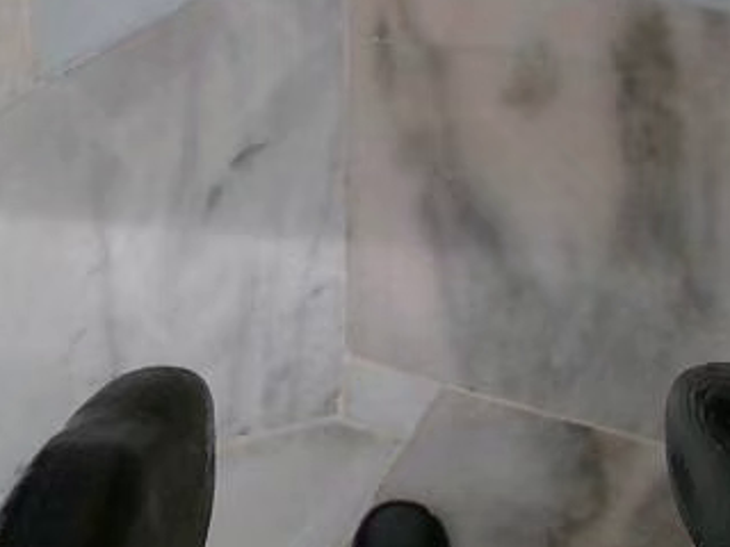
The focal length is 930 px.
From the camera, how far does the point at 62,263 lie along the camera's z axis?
0.72 m

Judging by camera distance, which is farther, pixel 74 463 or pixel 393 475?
pixel 393 475

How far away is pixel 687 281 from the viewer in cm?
67.5

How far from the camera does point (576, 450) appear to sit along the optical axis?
2.173ft

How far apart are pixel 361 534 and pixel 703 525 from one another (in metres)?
0.60

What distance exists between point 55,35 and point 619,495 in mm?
562

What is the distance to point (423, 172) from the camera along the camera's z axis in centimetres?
70.2

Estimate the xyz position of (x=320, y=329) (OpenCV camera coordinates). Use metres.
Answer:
(-0.035, 0.042, 0.692)

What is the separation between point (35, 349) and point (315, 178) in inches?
10.09

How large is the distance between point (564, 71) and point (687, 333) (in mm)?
212

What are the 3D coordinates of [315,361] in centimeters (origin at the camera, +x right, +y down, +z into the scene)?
(-3.8, 6.6, 68.9)

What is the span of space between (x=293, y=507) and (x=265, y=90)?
319 millimetres

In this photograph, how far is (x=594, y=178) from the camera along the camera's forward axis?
69.3 cm

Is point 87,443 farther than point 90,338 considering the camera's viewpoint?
No

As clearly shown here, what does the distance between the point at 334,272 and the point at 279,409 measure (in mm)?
110

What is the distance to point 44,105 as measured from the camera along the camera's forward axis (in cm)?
74.2

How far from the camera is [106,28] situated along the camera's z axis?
2.451ft

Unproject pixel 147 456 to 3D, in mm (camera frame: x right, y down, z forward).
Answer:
(-18, 15, 73)

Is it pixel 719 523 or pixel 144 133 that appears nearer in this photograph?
pixel 719 523

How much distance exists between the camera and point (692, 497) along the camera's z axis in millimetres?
95

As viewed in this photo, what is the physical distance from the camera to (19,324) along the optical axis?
71.6 cm
